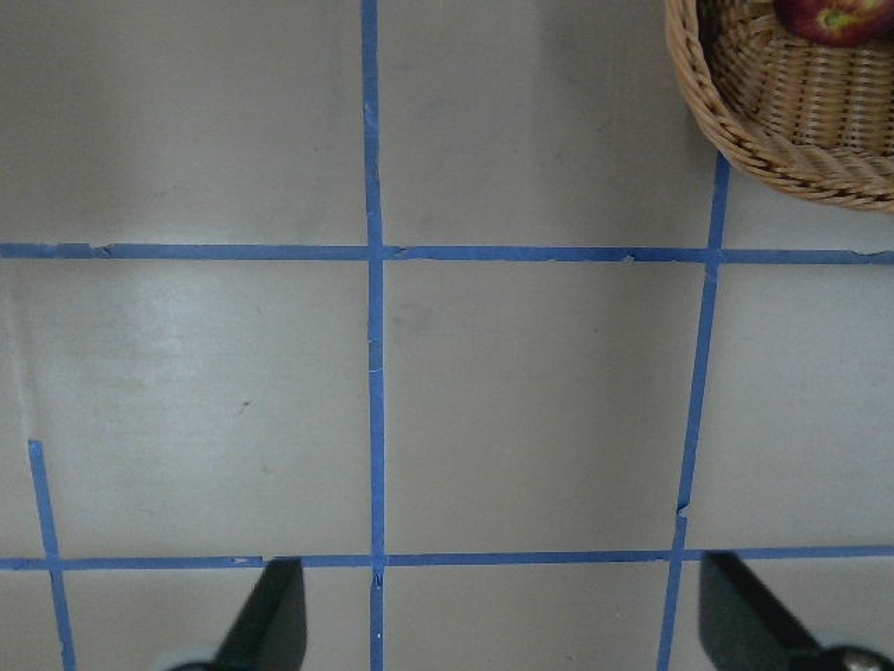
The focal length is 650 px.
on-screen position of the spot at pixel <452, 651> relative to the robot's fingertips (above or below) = below
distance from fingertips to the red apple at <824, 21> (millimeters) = 385
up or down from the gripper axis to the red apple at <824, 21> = up
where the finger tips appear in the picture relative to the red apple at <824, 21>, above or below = below
